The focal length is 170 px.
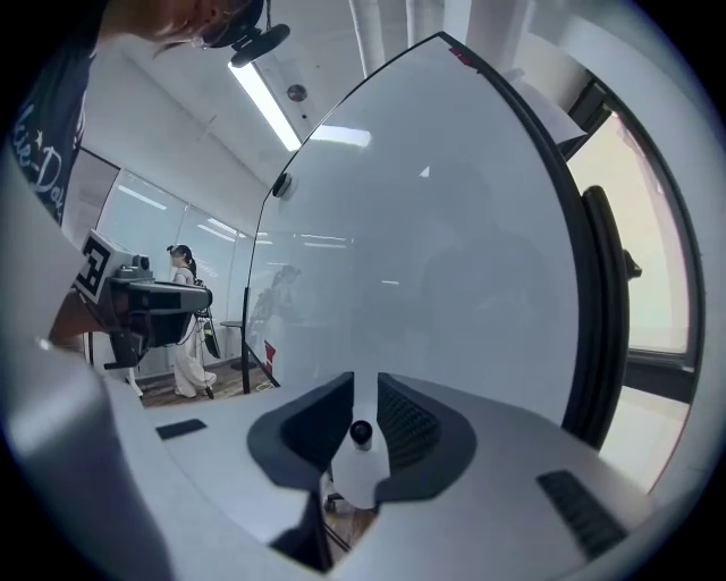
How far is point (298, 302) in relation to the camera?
38.0 centimetres

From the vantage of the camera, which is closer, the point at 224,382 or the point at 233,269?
the point at 224,382

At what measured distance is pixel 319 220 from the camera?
35.4cm

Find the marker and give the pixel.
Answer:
[360,434]

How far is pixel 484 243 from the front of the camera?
0.13m

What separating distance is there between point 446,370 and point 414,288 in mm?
88

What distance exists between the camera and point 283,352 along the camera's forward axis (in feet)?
1.40

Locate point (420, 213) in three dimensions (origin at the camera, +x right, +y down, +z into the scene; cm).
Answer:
(6.2, -8.7, 18.1)

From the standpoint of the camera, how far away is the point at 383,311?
20.7cm

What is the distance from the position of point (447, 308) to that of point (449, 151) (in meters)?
0.18

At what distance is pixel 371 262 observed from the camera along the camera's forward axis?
0.752ft

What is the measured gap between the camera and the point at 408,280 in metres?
0.19

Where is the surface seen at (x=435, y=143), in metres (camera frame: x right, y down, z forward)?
(0.087, -0.184, 0.168)

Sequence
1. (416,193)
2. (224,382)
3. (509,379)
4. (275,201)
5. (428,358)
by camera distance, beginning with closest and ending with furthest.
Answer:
1. (509,379)
2. (428,358)
3. (416,193)
4. (275,201)
5. (224,382)

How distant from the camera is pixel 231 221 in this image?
2.40m

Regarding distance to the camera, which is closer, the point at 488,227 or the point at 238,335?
the point at 488,227

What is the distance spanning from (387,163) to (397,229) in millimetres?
119

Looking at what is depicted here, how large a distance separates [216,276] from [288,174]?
2.73 meters
